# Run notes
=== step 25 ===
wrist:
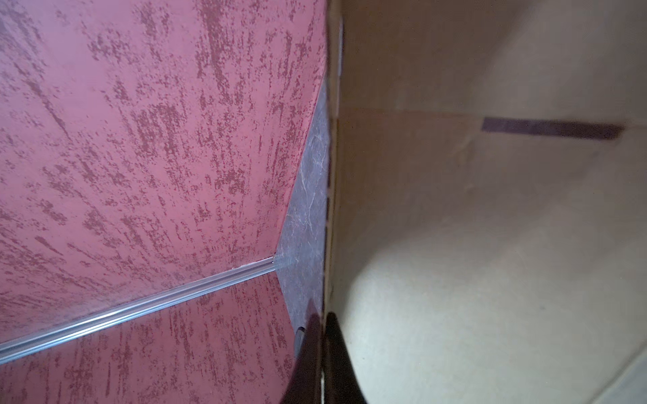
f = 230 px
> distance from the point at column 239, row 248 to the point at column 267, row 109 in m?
0.431
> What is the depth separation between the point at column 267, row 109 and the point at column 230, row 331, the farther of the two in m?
0.339
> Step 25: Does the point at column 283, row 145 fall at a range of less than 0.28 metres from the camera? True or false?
False
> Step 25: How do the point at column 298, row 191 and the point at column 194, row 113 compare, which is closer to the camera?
point at column 194, row 113
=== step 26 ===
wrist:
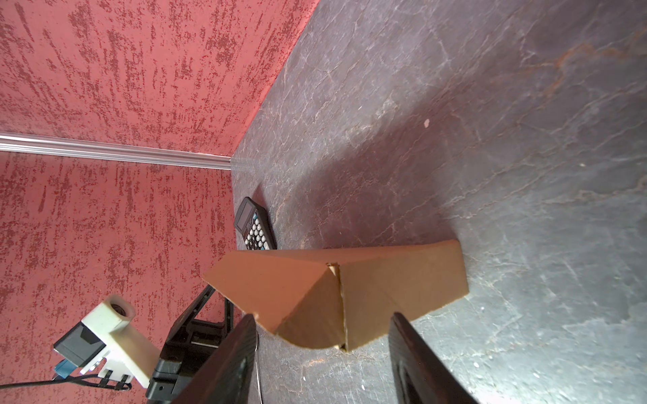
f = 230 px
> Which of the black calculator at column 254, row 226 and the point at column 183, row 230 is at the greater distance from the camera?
point at column 183, row 230
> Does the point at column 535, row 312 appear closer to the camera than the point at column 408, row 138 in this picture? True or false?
True
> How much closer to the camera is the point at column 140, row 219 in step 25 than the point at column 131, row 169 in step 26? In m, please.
0.301
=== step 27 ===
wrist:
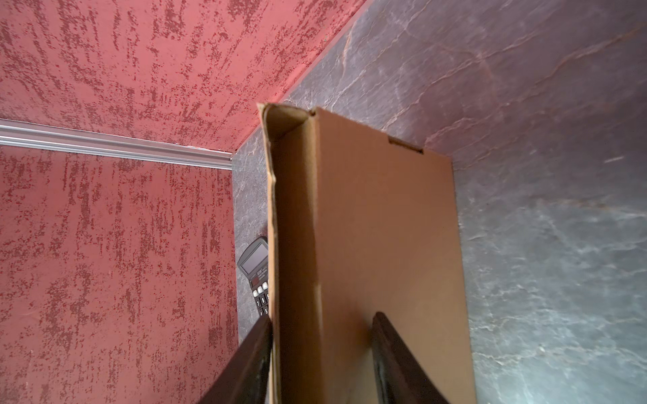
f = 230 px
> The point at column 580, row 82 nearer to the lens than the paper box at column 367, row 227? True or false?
False
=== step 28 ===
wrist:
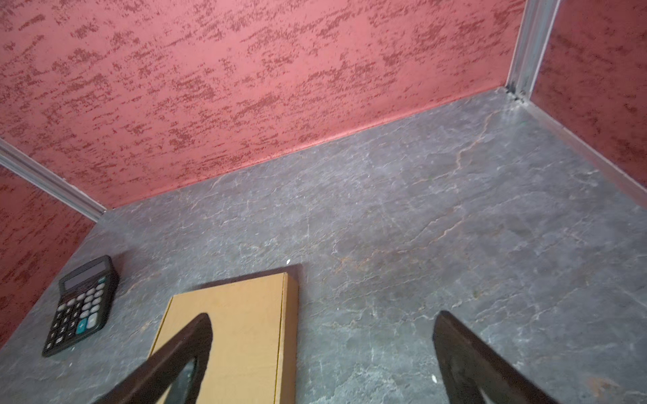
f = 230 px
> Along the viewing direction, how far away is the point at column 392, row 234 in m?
0.344
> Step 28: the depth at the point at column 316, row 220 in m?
0.410
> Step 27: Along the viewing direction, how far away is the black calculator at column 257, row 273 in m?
0.386
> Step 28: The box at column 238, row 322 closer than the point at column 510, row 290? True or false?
False
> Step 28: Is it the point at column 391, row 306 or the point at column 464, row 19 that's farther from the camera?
point at column 464, row 19
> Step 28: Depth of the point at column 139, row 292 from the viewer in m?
0.447
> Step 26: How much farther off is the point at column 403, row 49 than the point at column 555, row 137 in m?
0.094
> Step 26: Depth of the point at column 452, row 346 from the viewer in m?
0.201
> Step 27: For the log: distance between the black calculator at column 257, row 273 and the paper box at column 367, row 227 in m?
0.333
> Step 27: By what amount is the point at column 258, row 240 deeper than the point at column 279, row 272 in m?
0.266
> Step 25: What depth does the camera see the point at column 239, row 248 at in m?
0.637
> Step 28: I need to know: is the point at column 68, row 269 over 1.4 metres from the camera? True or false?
False
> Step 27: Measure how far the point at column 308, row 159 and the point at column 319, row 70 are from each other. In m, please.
0.278
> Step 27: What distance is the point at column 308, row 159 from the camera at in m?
0.086
